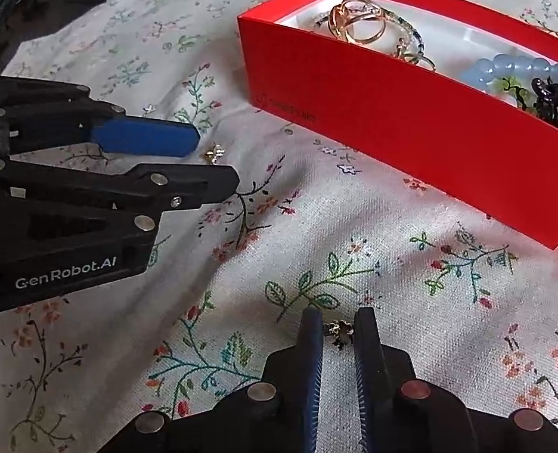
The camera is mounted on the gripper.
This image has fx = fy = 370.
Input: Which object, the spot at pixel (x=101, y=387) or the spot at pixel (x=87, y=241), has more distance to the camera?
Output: The spot at pixel (x=101, y=387)
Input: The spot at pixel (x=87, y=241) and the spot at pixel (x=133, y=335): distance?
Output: 55 millimeters
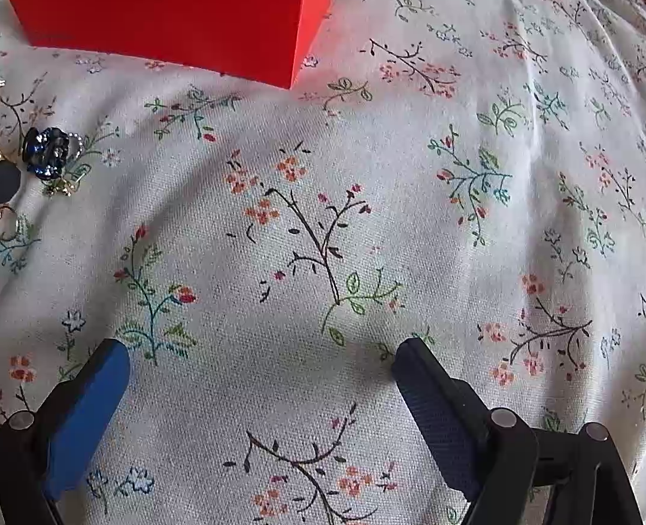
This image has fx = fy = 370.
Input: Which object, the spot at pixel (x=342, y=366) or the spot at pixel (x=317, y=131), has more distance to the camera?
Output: The spot at pixel (x=317, y=131)
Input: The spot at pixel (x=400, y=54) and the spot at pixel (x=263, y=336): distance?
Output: 167 millimeters
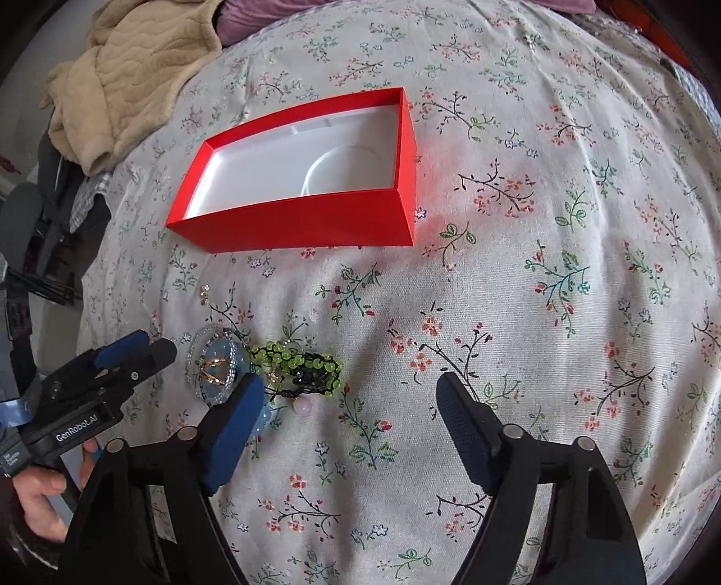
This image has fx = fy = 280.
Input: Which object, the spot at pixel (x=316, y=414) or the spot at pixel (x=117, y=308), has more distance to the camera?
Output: The spot at pixel (x=117, y=308)
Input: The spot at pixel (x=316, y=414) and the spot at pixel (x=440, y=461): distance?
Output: 81 millimeters
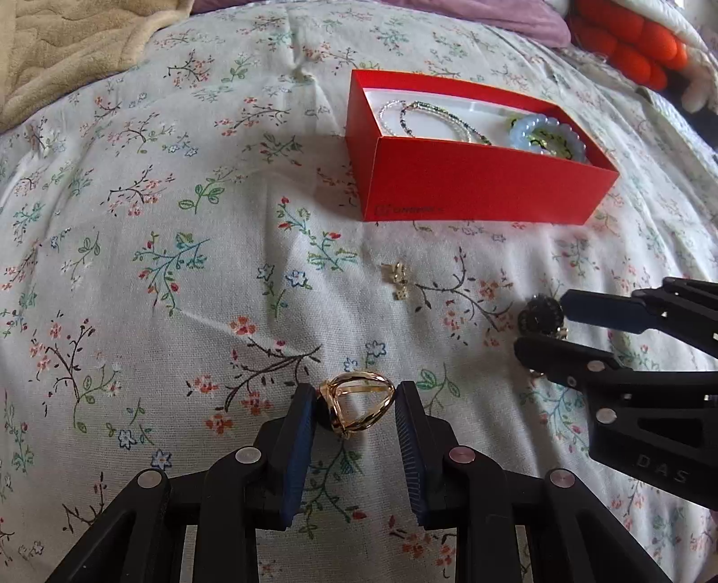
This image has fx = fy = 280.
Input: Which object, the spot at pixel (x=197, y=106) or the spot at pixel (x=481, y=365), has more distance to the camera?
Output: The spot at pixel (x=197, y=106)
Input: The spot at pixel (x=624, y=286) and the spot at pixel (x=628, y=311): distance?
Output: 78 millimeters
